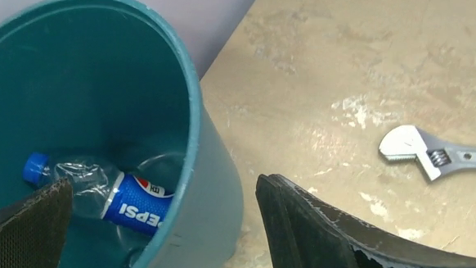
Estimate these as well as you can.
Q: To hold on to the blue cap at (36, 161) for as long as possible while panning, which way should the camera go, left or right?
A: left
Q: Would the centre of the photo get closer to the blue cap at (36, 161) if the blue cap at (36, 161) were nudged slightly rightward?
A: yes
